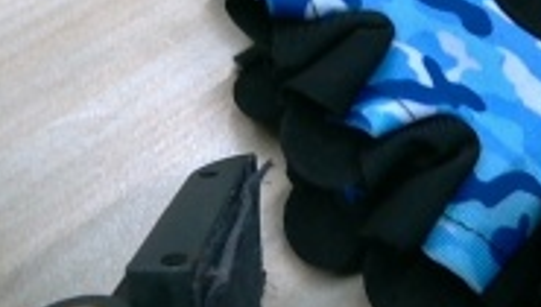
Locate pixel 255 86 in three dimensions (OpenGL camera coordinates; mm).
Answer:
(-2, 13, -121)

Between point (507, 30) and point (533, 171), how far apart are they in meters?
0.032

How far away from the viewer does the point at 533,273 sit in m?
0.089

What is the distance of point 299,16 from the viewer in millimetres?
119

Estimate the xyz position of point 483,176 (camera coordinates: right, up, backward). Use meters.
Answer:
(0.034, -0.004, -0.098)

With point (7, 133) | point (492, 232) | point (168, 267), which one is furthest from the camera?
point (7, 133)

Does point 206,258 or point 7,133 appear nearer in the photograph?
point 206,258

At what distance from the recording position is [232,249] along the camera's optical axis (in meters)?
0.079

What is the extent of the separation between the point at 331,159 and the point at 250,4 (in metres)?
0.038

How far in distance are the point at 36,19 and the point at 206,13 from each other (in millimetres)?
31

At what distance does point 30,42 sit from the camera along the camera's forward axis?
12.3cm

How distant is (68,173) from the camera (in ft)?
0.370

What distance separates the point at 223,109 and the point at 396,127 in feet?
0.113

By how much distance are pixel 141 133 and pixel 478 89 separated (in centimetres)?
6.1

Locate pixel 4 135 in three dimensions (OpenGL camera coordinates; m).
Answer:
(-0.044, 0.003, -0.115)

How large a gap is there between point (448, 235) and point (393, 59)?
0.108 ft

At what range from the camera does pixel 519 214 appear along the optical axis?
90mm

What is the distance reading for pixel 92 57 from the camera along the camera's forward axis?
0.406ft

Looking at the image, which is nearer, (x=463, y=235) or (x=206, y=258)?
(x=206, y=258)

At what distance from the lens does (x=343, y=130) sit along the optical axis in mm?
110

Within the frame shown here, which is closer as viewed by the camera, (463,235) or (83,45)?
(463,235)

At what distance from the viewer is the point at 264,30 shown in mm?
125

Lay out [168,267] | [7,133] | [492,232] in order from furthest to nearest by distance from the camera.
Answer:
1. [7,133]
2. [492,232]
3. [168,267]
